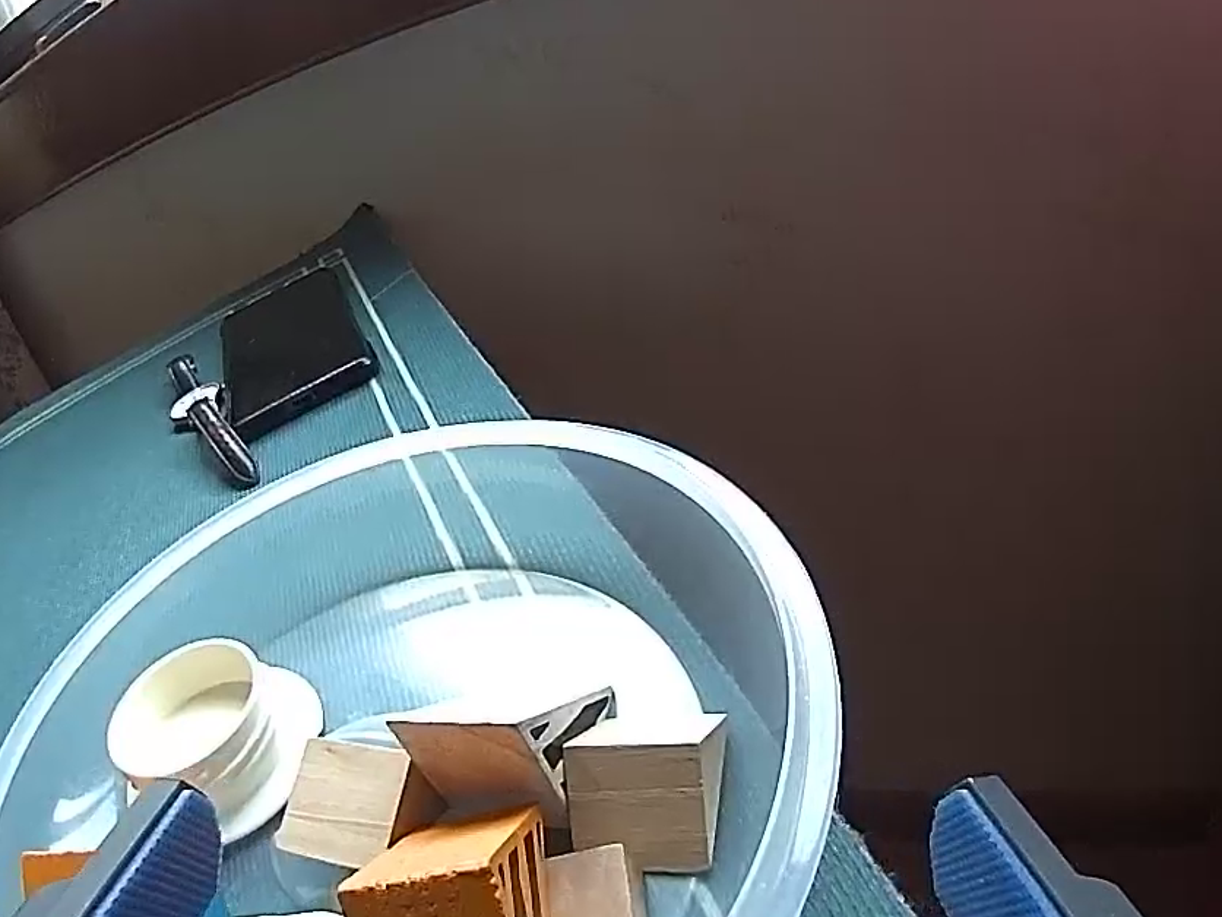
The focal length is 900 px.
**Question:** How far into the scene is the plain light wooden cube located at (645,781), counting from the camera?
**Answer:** 17.5 cm

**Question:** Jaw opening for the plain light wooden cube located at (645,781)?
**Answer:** 3.1 cm

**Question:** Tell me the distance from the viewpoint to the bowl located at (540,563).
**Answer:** 26.2 cm

